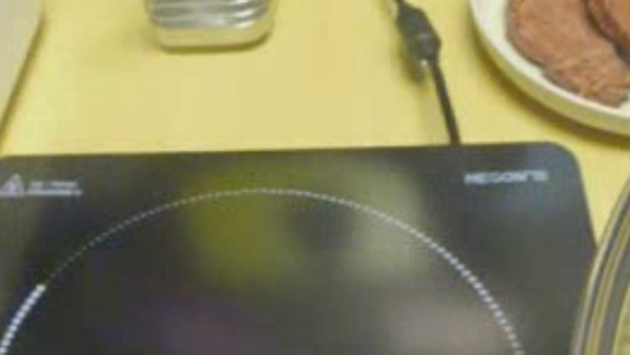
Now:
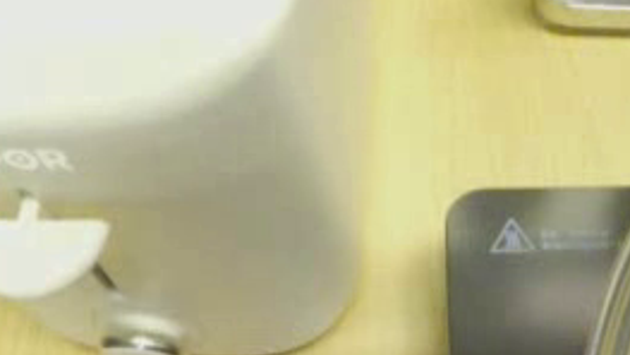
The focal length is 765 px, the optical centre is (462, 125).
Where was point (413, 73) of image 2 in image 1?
[48, 86]
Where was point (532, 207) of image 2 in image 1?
[31, 167]
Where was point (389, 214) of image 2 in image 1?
hidden
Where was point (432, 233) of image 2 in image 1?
hidden
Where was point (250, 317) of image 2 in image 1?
out of view
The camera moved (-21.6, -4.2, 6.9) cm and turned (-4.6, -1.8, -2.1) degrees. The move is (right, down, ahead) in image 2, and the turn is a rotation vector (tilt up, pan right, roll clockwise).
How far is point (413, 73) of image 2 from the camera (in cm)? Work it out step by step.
In image 1: (48, 86)
Lens distortion: too large to triangulate
Depth by eye ≈ 35.7 cm
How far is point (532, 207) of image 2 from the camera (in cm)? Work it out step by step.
In image 1: (31, 167)
Lens distortion: too large to triangulate
Depth by eye ≈ 25.7 cm
